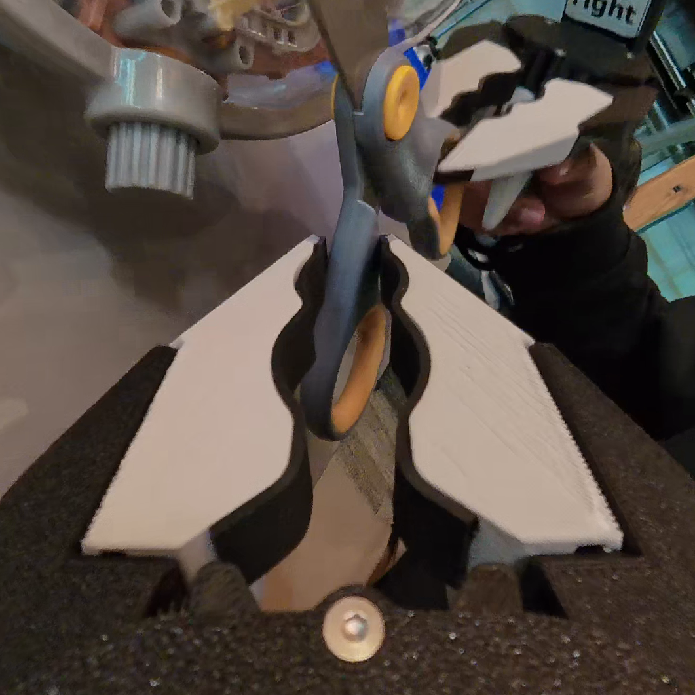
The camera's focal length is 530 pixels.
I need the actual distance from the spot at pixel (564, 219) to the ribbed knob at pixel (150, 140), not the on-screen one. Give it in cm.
26.6 centimetres.
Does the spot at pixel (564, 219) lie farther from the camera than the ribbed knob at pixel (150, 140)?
Yes.
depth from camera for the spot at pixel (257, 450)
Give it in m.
0.077 metres.
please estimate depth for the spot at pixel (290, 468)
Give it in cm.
7.4 centimetres.
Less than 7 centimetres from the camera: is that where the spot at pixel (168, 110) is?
No.
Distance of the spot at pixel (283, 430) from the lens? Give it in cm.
8.0 centimetres.
